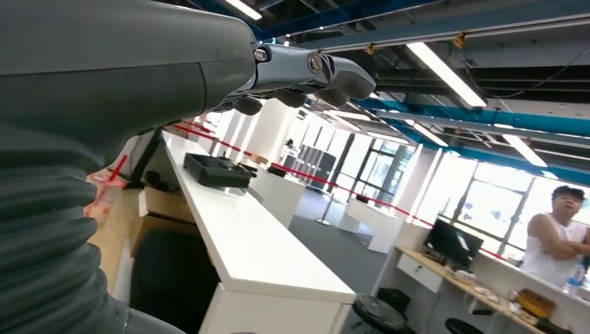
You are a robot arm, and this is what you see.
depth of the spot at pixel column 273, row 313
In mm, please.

Roughly 375 millimeters.

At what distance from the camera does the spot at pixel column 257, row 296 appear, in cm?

Roughly 36.1 centimeters.

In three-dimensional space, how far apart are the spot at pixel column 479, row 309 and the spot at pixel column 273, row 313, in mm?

Roughly 2332 millimeters.

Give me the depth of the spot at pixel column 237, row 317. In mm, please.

Roughly 352 millimeters.

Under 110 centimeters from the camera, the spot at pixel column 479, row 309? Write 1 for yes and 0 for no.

0

